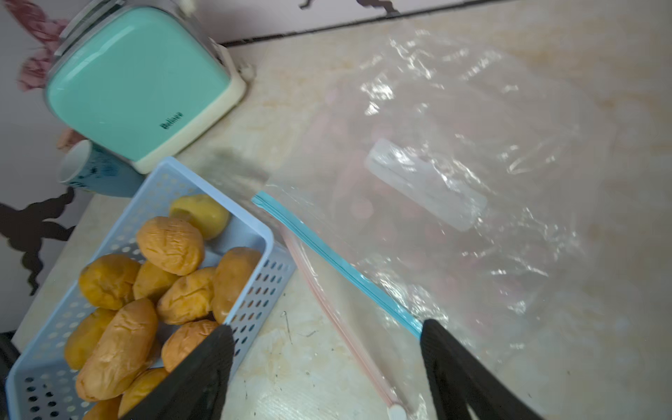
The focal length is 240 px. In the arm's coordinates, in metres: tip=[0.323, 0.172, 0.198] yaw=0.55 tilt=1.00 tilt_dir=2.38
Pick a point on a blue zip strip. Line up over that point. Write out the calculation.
Blue zip strip: pixel (390, 305)
Going straight down, the gripper lands at: (391, 337)
Offset right in the image ~ 0.003 m
Offset up in the image ~ 0.028 m
Image right, in the arm's axes = (cos(yaw), sin(yaw)) = (cos(0.55), sin(0.55)) = (0.853, 0.523)
Image up, in the arm's axes = (-sin(yaw), cos(yaw)) = (-0.523, 0.853)
Move = offset right * image right + offset up * image up = 0.003 * (0.853, 0.523) + 0.028 * (-0.523, 0.853) = (-0.012, 0.025) m
Goal = tip + move = (0.323, 0.172) + (-0.012, 0.025) = (0.311, 0.197) m
Distance to move = sqrt((-0.012)**2 + 0.025**2) = 0.028 m
Lined up before the move (within 0.02 m)? 0.028 >= 0.02, so no
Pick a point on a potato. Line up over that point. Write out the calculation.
Potato: pixel (108, 276)
Going straight down, the gripper lands at: (391, 337)
Offset right in the image ~ -0.342 m
Offset up in the image ~ 0.061 m
Image right, in the arm's axes = (cos(yaw), sin(yaw)) = (cos(0.55), sin(0.55)) = (0.853, 0.523)
Image up, in the arm's axes = (-sin(yaw), cos(yaw)) = (-0.523, 0.853)
Move = offset right * image right + offset up * image up = -0.342 * (0.853, 0.523) + 0.061 * (-0.523, 0.853) = (-0.324, -0.127) m
Goal = tip + move = (0.323, 0.172) + (-0.324, -0.127) = (-0.001, 0.045) m
Distance to move = sqrt((-0.324)**2 + (-0.127)**2) = 0.348 m
Lined up before the move (within 0.02 m)? 0.348 >= 0.02, so no
